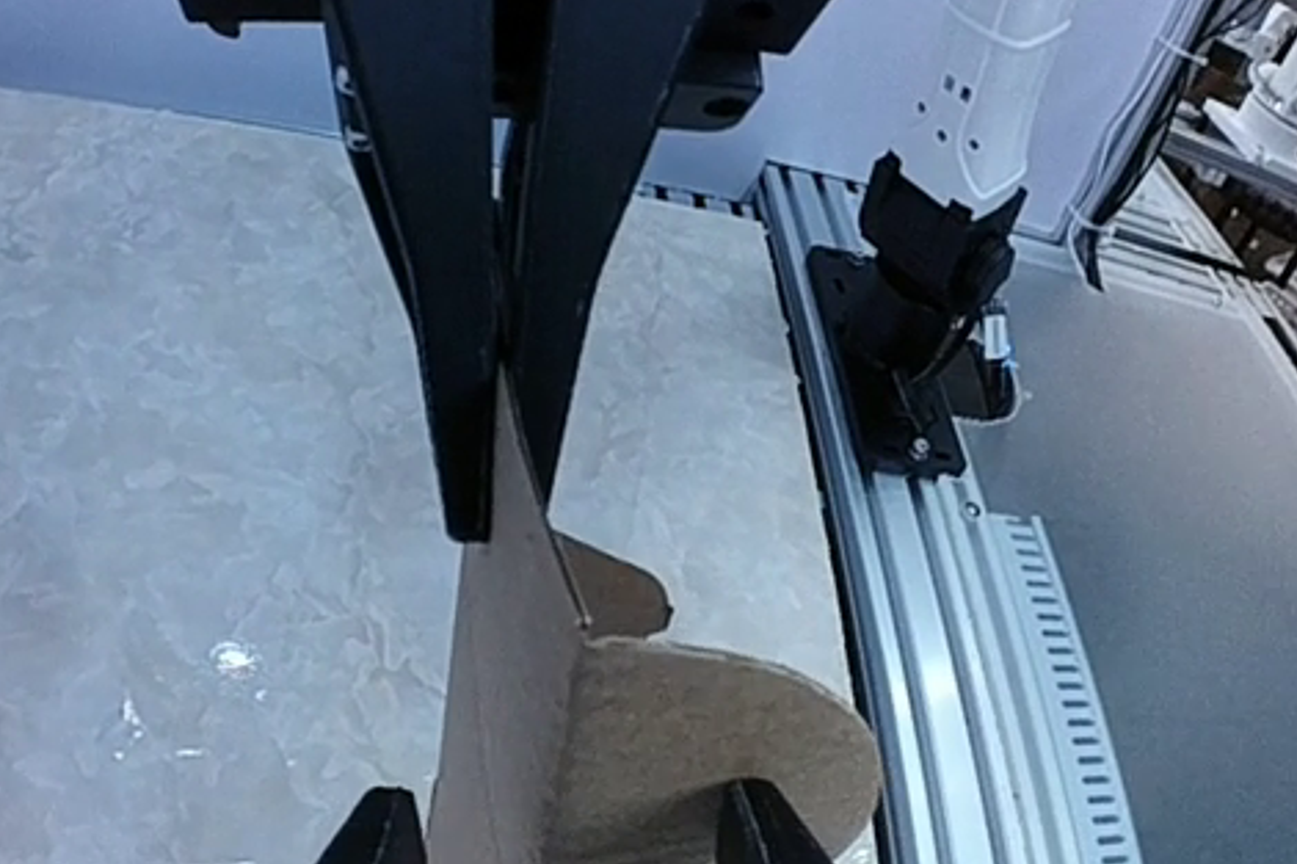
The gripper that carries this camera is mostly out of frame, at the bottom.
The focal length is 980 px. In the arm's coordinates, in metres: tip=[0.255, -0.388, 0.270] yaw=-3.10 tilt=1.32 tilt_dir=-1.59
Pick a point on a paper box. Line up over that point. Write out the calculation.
Paper box: at (622, 782)
Spot straight below the gripper: (567, 823)
Error right in the picture ≈ 0.004 m
Error up in the picture ≈ 0.001 m
Picture right, in the arm's axes = (cos(yaw), sin(yaw)) = (cos(-3.10), sin(-3.10)) = (-0.999, -0.042)
Picture up, in the arm's axes = (-sin(yaw), cos(yaw)) = (0.042, -0.999)
Move = error right * picture right + error up * picture up = 0.004 * (-0.999, -0.042) + 0.001 * (0.042, -0.999) = (-0.004, -0.001) m
Goal = tip + move = (0.255, -0.388) + (-0.004, -0.001) = (0.251, -0.389) m
Length of the move = sqrt((-0.004)^2 + (-0.001)^2) = 0.004 m
Lined up already (within 0.02 m)? 0.004 < 0.02, so yes
